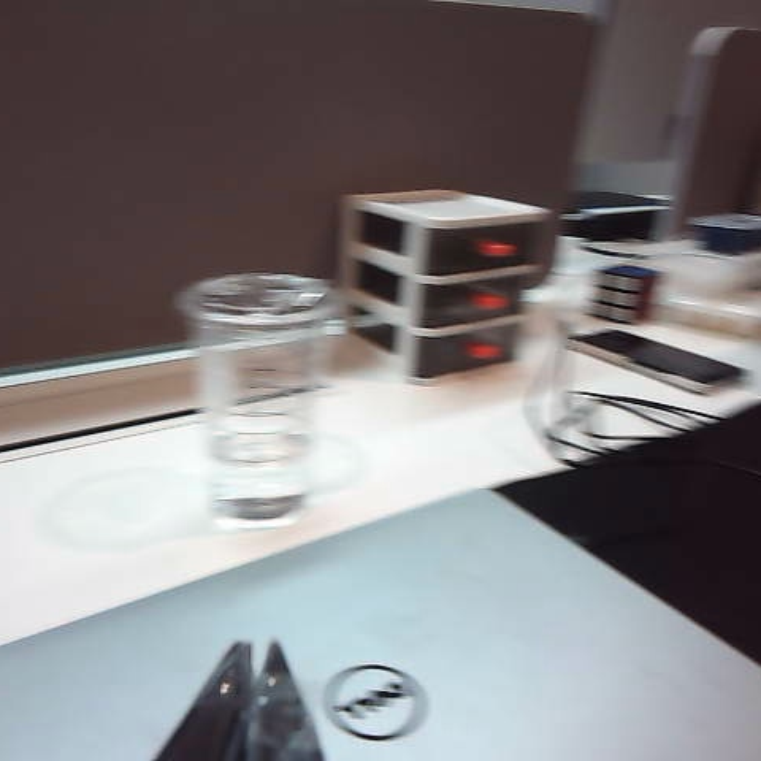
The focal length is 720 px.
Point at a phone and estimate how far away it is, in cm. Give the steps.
Location: (682, 368)
Edges: (578, 335), (732, 384)
Span in pixels = sqrt((732 - 578)^2 + (384 - 335)^2) = 162 px
True span: about 16.7 cm
Distance from the camera = focal length * true span / span in pixels = 720 * 16.7 / 162 = 74.2 cm
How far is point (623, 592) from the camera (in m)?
0.370
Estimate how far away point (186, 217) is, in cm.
67.6
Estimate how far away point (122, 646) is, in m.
0.326
